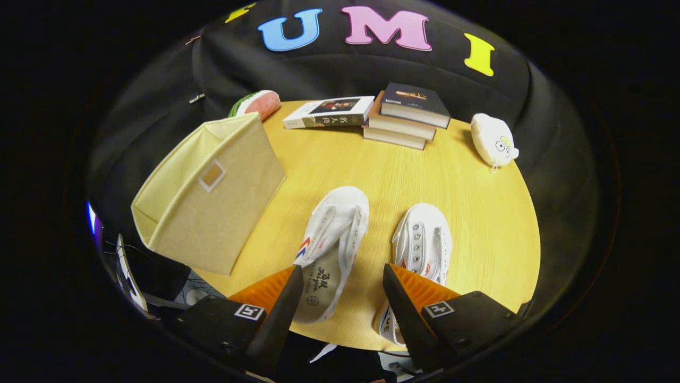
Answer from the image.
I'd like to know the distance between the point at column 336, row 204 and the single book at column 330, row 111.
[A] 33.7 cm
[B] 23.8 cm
A
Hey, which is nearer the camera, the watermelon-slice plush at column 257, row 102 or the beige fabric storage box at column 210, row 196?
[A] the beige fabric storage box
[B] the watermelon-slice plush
A
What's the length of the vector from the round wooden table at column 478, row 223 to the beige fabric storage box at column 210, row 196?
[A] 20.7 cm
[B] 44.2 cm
B
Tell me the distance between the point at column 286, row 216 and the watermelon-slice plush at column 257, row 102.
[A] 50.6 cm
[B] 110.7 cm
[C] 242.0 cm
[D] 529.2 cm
A
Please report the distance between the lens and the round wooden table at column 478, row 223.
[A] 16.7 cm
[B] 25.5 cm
B
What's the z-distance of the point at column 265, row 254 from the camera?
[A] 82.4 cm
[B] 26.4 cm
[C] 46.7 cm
B
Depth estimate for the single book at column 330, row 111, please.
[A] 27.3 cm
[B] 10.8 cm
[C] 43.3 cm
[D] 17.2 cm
C
